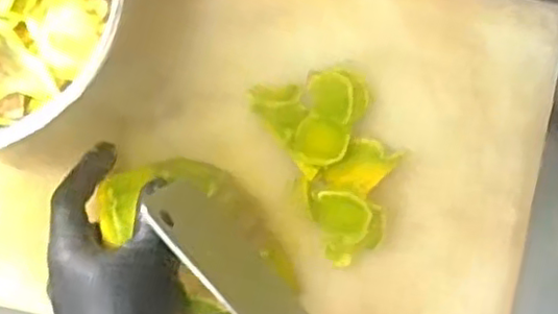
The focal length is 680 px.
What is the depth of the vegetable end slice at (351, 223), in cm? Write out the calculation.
Opposite edges: (345, 190), (345, 267)
Actual size: about 5.4 cm
Size in pixels = 267 - 190 = 77 px
Depth = focal length * actual size / size in pixels = 680 * 5.4 / 77 = 47.7 cm
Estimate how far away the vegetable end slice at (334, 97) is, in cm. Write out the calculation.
Opposite edges: (307, 96), (369, 96)
Actual size: about 4.5 cm
Size in pixels = 369 - 307 = 62 px
Depth = focal length * actual size / size in pixels = 680 * 4.5 / 62 = 49.4 cm
